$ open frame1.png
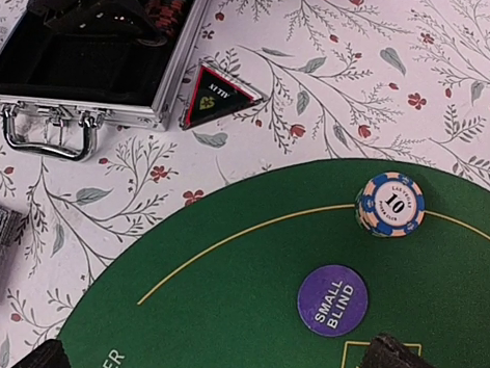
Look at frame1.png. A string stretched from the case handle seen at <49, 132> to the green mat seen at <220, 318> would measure 8.5 inches.
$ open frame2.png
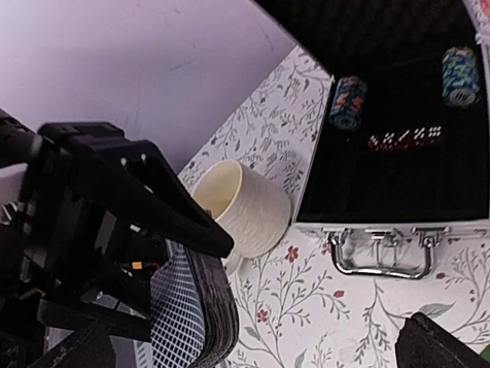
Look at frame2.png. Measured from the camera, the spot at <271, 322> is 14.1 inches away.
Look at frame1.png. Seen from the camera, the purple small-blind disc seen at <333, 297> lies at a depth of 8.6 inches.
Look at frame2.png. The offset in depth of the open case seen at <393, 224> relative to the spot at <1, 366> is -92.7 inches.
